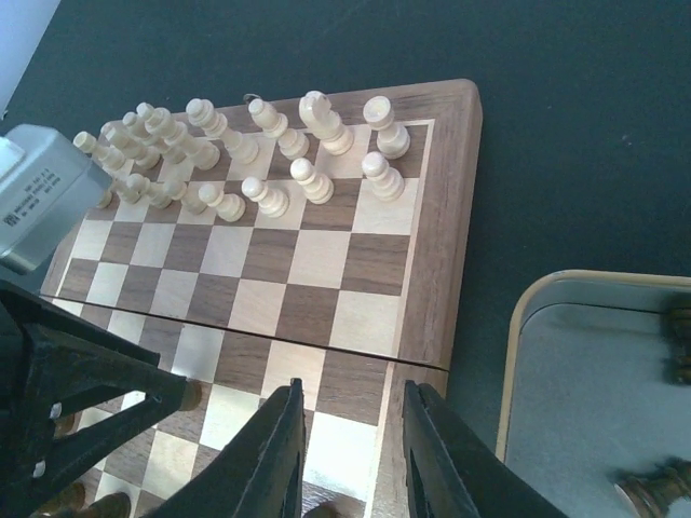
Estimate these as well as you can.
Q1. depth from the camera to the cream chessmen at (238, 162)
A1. 0.26 meters.

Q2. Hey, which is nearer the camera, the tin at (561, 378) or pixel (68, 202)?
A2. Pretty sure it's pixel (68, 202).

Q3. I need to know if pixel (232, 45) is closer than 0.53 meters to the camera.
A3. Yes.

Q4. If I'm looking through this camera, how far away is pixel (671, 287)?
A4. Somewhere near 0.13 meters.

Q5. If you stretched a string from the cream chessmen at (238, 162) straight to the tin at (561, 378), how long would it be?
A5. Somewhere around 0.21 meters.

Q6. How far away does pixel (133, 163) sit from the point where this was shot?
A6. I'd estimate 0.30 meters.

